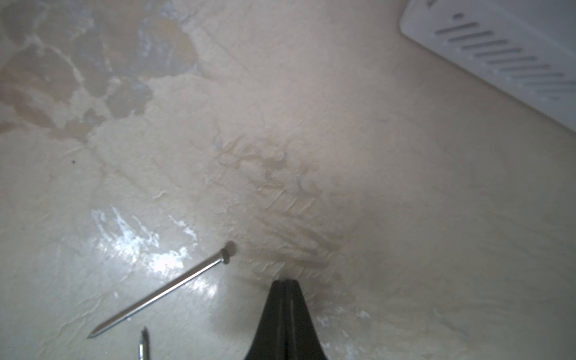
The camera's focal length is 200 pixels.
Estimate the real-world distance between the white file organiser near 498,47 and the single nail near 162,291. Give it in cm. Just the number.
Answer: 17.4
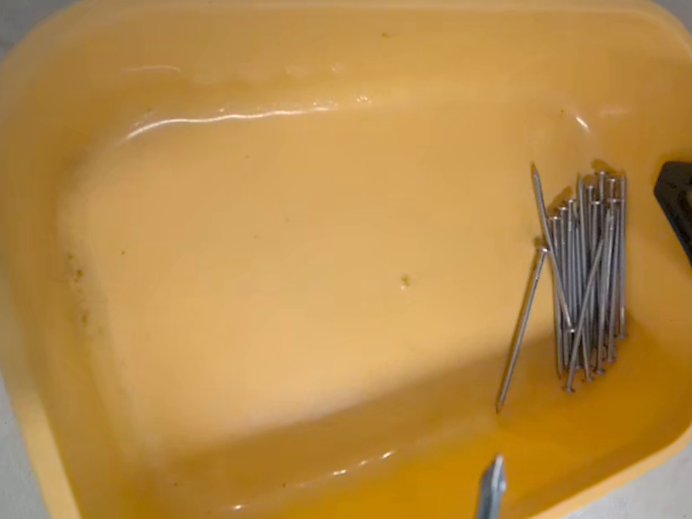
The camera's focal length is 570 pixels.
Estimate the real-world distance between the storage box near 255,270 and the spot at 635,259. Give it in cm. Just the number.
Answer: 17.7
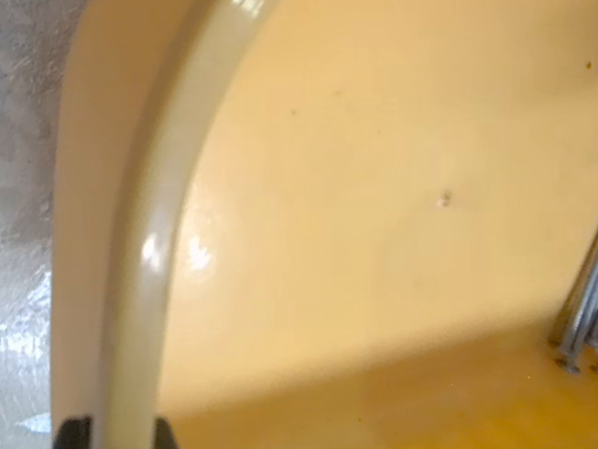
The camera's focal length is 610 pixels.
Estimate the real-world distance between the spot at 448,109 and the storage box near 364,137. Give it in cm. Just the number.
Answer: 2.8
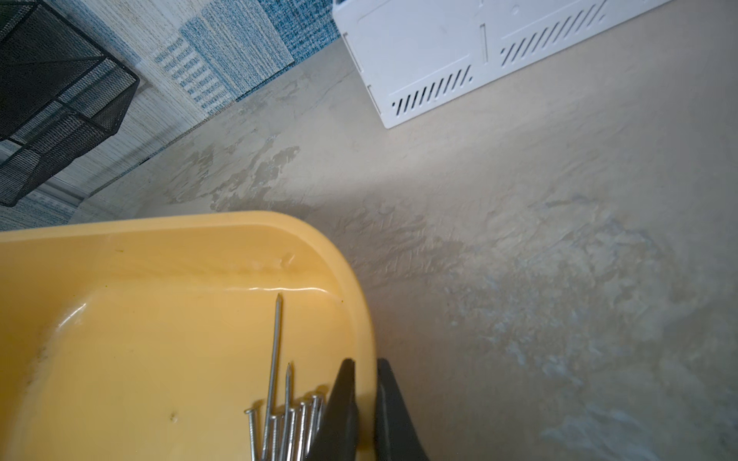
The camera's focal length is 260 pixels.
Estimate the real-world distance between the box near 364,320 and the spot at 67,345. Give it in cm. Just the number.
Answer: 22.5
